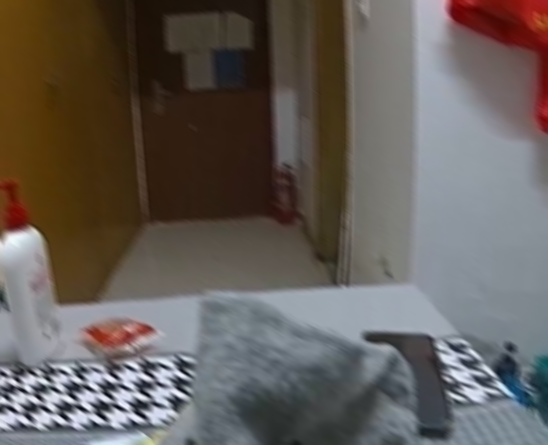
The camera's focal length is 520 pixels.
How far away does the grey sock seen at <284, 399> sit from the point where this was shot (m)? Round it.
0.1 m
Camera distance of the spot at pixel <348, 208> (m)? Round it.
2.3 m
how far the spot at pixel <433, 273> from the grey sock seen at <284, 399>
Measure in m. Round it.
1.5 m
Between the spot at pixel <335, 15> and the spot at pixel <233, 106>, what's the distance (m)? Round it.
1.4 m
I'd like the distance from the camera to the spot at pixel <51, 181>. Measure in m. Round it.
2.0 m
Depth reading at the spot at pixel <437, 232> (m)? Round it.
1.5 m
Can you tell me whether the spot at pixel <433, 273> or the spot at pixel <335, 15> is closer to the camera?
The spot at pixel <433, 273>
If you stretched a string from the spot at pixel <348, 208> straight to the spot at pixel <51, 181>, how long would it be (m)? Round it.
1.3 m
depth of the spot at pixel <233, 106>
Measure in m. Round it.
3.9 m
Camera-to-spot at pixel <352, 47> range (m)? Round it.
2.0 m
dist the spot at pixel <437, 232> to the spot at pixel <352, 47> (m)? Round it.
1.0 m
